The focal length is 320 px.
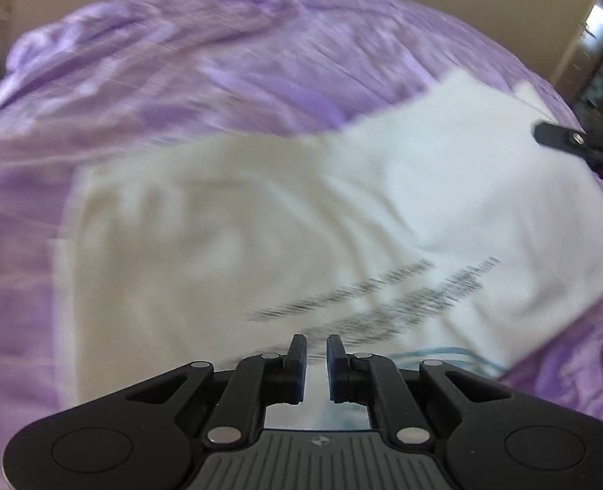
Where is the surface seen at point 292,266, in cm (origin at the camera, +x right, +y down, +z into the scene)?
(-0.7, 1.7, 26.3)

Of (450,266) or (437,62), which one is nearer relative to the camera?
(450,266)

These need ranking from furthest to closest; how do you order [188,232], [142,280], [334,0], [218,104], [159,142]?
[334,0]
[218,104]
[159,142]
[188,232]
[142,280]

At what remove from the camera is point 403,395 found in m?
0.07

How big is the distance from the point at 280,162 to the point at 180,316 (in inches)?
7.64

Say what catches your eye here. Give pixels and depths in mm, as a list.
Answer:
- purple bedspread (189, 73): 399 mm
- white T-shirt (275, 245): 282 mm

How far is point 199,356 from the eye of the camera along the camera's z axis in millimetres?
202

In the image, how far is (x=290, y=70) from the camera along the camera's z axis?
44.5 cm

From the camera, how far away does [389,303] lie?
23.8 cm

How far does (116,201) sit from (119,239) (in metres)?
0.04

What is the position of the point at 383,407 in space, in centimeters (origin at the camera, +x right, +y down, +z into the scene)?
(1.9, 3.8, 6.7)

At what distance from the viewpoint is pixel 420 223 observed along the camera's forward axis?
30.7 cm

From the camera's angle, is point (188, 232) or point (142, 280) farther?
point (188, 232)

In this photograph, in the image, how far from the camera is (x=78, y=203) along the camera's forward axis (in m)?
0.27

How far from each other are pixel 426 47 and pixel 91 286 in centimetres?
80.3

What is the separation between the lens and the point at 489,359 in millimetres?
231

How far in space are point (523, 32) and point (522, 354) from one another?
2527 millimetres

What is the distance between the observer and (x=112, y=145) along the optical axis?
0.995 ft
